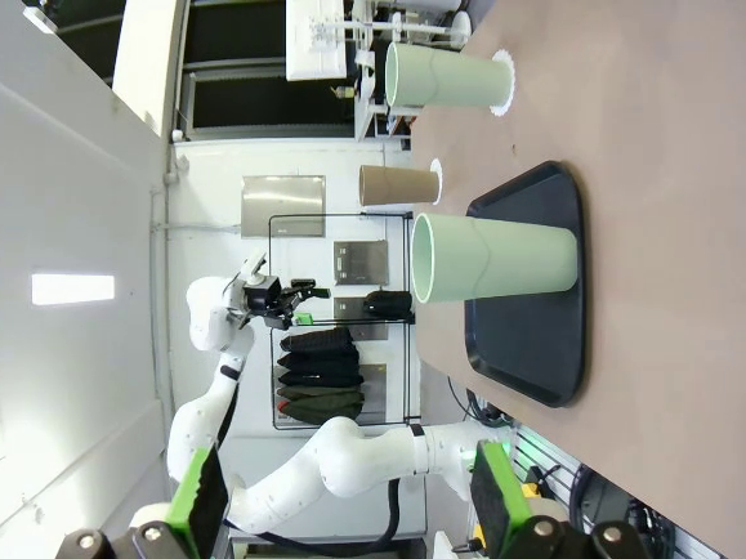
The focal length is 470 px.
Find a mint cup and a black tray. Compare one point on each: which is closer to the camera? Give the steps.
Mint cup: at (467, 258), depth ≈ 39.7 cm
Black tray: at (523, 340), depth ≈ 55.2 cm
Depths: 39.7 < 55.2
Closer to the camera: mint cup
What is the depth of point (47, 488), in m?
2.15
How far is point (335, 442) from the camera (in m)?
0.91
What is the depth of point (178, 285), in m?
4.53
